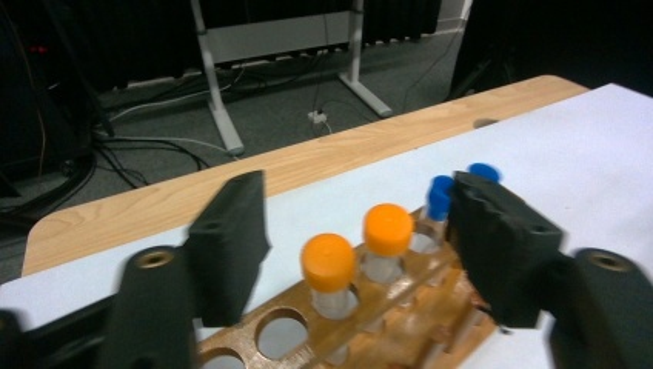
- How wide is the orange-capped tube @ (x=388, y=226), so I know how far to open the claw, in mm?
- 18 millimeters.
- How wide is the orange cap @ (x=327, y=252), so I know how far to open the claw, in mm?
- 20 millimeters.
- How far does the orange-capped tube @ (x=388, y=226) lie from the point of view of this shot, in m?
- 0.138 meters.
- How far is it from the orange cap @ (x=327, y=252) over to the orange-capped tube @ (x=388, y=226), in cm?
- 2.9 centimeters.
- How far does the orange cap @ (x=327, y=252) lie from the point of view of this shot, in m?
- 0.128 meters.
